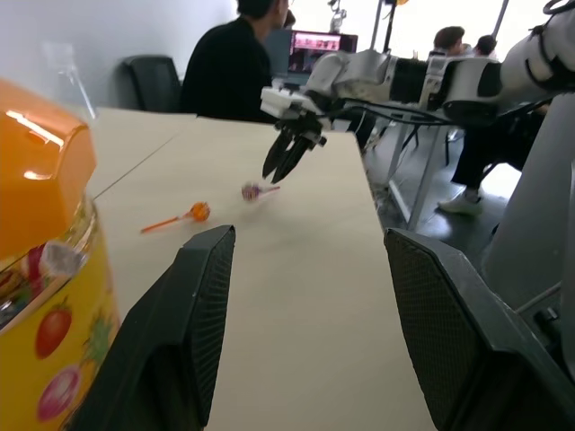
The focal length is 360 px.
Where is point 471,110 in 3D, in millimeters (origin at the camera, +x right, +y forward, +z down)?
(206, 393, -119)

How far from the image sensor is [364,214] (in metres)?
0.511

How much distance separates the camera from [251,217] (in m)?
0.470

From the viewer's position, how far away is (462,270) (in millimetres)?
72

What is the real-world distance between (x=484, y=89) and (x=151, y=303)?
0.425 meters

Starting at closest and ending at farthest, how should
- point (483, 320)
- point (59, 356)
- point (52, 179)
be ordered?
1. point (483, 320)
2. point (52, 179)
3. point (59, 356)

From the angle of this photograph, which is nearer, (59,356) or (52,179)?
(52,179)

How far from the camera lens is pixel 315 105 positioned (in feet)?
1.488

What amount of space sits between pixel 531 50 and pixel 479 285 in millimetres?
375

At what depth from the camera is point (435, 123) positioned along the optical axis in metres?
0.435

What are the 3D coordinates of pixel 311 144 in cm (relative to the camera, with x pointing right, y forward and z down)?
(3.1, 47.2, -9.7)

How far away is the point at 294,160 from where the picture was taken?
1.562 feet

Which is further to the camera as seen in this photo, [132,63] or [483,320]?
[132,63]

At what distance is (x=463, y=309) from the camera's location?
0.208 feet

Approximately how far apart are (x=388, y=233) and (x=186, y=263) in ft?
0.194

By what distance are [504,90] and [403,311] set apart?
381mm

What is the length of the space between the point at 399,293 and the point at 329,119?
1.340 feet

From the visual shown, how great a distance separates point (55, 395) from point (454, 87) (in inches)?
17.34

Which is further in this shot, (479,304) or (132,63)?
(132,63)

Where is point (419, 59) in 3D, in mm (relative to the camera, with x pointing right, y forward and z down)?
(155, 414, -186)

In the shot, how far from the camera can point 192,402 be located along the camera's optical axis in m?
0.065

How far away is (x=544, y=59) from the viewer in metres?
0.325

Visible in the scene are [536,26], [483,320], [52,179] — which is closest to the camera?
[483,320]
